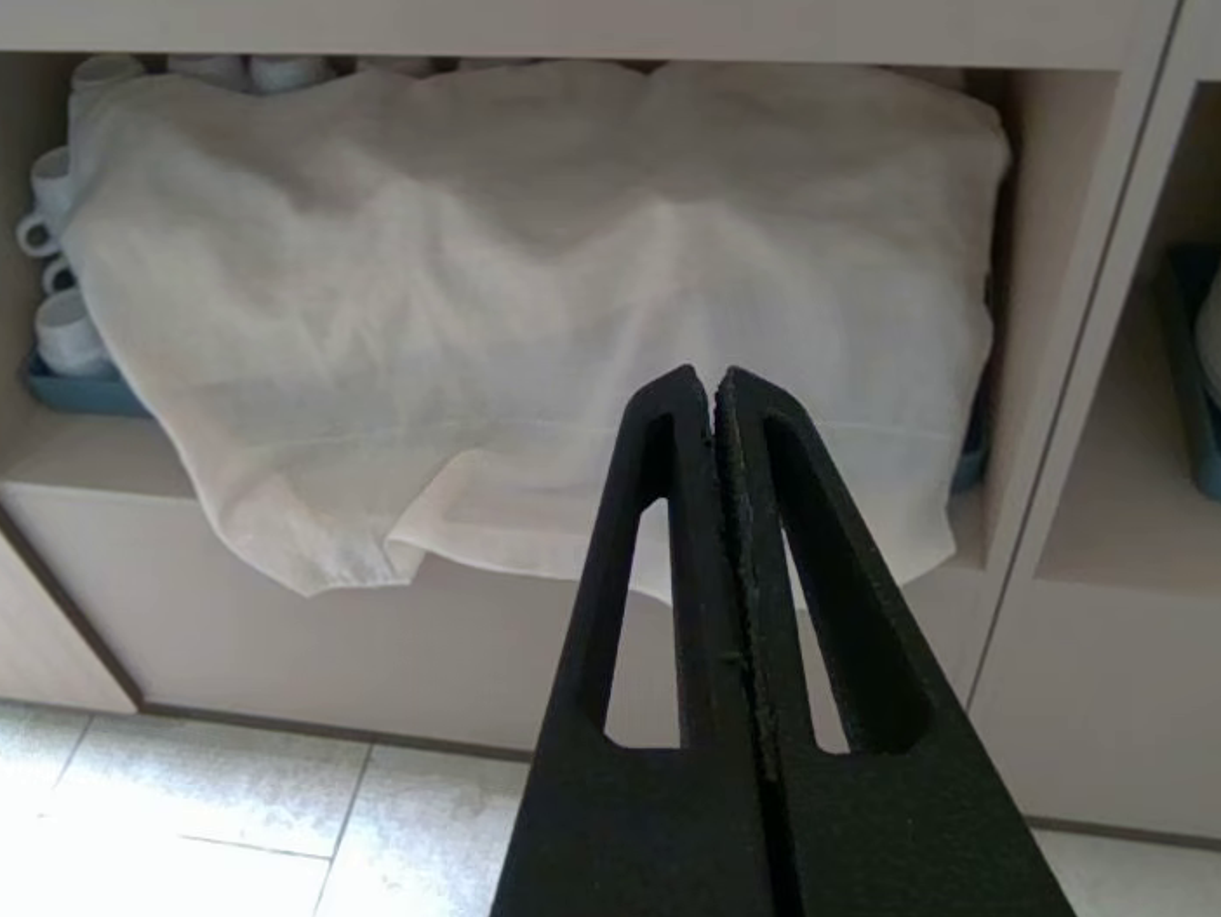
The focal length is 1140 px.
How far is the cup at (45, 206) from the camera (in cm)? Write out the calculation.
True size: about 9.7 cm
Edge pixels: (32, 256), (61, 147)
Apparent size = sqrt((61 - 32)^2 + (256 - 147)^2) = 113 px
Depth = focal length * true size / apparent size = 1140 * 9.7 / 113 = 97.9 cm
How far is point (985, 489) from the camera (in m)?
0.809
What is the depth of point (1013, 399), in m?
0.743
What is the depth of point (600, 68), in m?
0.874
